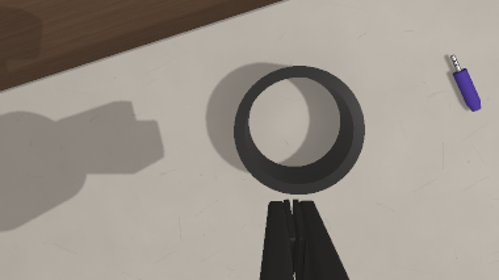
Euclidean distance, fingertips → the plug located at (466, 86) (metres)? Digits only.
=> 0.24
How far are the tips of the gripper jaws from the roll of tape located at (313, 171) (metres)? Digits only.
=> 0.18
